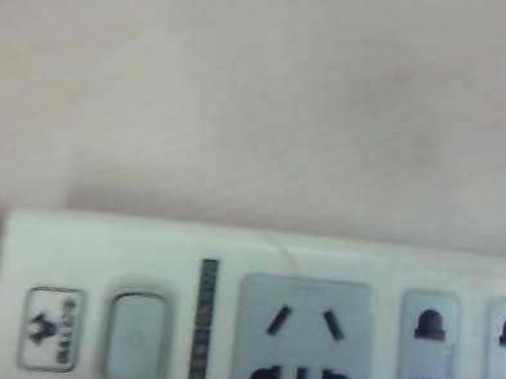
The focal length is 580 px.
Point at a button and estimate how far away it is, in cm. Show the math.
Location: (137, 337)
Edge pixels: (108, 341), (167, 341)
Size in pixels = 167 - 108 = 59 px
True size ≈ 1.3 cm
Depth = focal length * true size / size in pixels = 580 * 1.3 / 59 = 12.8 cm
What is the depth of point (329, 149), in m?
0.186
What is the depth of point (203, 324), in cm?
13.8
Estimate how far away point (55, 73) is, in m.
0.174
